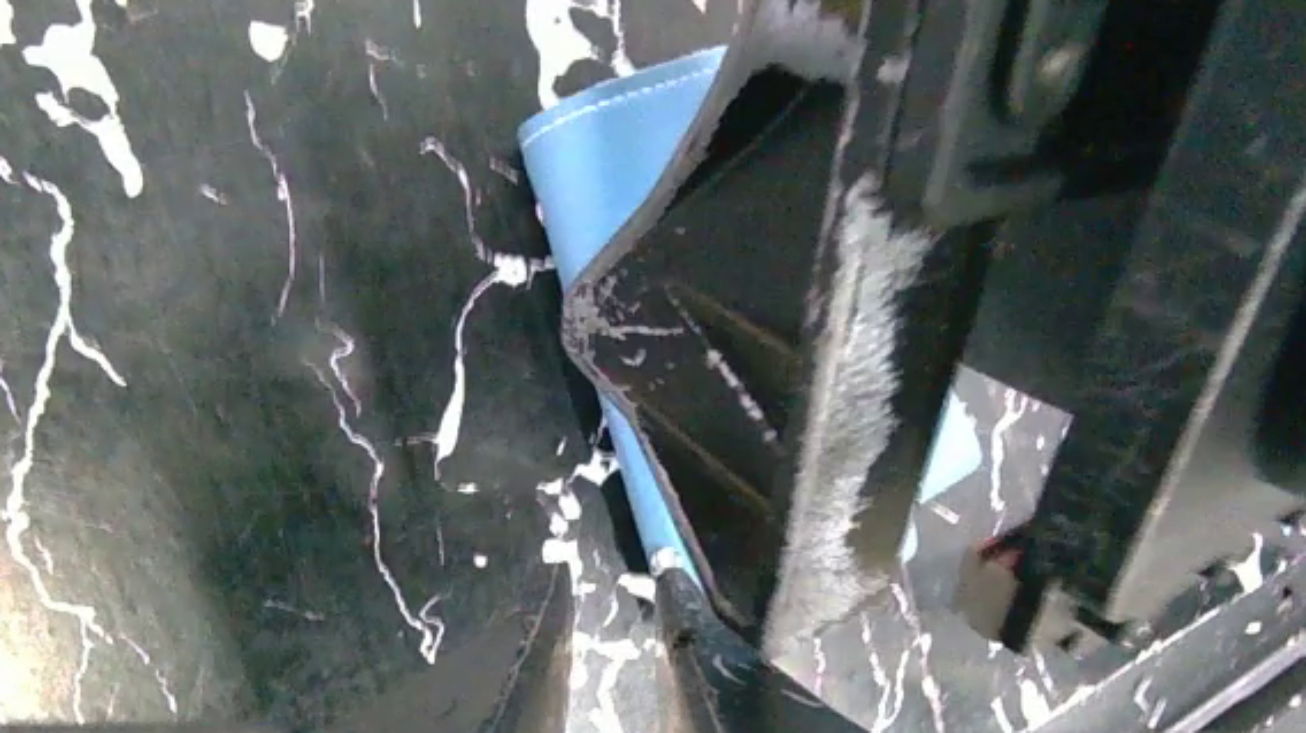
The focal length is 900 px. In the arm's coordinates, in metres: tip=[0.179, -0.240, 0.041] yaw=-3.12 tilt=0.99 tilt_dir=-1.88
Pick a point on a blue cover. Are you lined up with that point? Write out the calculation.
Blue cover: at (601, 148)
Where the gripper would land if lowered straight down: (610, 588)
Offset right in the image: about 0.003 m
Offset up in the image: about 0.080 m
Image right, in the arm's axes = (cos(yaw), sin(yaw)) = (cos(-3.12), sin(-3.12)) = (-1.000, -0.022)
Image up, in the arm's axes = (-sin(yaw), cos(yaw)) = (0.022, -1.000)
Move = offset right * image right + offset up * image up = 0.003 * (-1.000, -0.022) + 0.080 * (0.022, -1.000) = (-0.001, -0.080) m
Target = tip + move = (0.179, -0.240) + (-0.001, -0.080) = (0.178, -0.320) m
Length of the move = sqrt((-0.001)^2 + (-0.080)^2) = 0.080 m
Lined up (within 0.02 m)? 0.080 >= 0.02, so no
